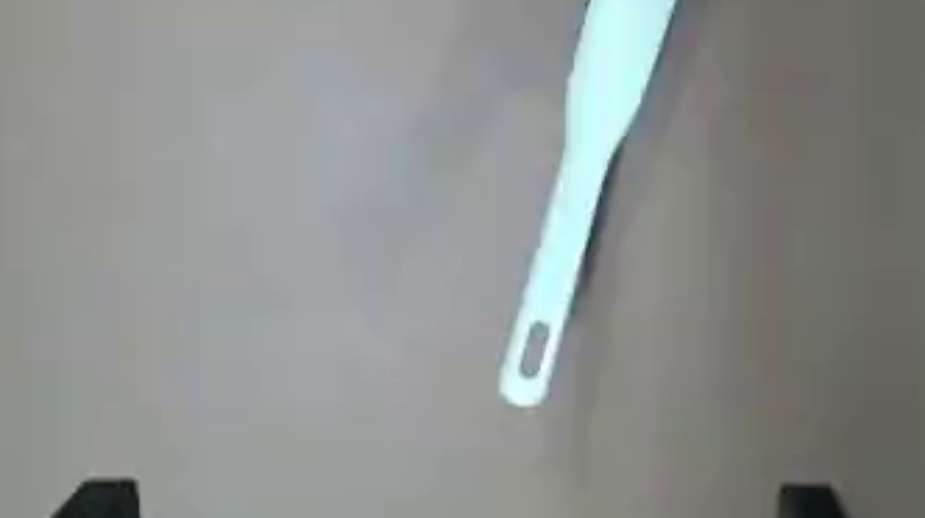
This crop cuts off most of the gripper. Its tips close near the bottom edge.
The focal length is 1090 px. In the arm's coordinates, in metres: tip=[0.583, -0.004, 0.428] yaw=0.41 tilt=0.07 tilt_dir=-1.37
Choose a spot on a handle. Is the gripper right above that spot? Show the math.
Handle: at (527, 371)
Where the gripper would land: (532, 93)
Error right in the image ≈ -0.001 m
Error up in the image ≈ -0.130 m
Image right, in the arm's axes = (cos(yaw), sin(yaw)) = (cos(0.41), sin(0.41)) = (0.917, 0.399)
Image up, in the arm's axes = (-sin(yaw), cos(yaw)) = (-0.399, 0.917)
Move = error right * image right + error up * image up = -0.001 * (0.917, 0.399) + (-0.130) * (-0.399, 0.917) = (0.051, -0.120) m
Goal = tip + move = (0.583, -0.004) + (0.051, -0.120) = (0.634, -0.124) m
Length of the move = sqrt(0.051^2 + (-0.120)^2) = 0.130 m
Lined up (within 0.02 m)? 0.130 >= 0.02, so no
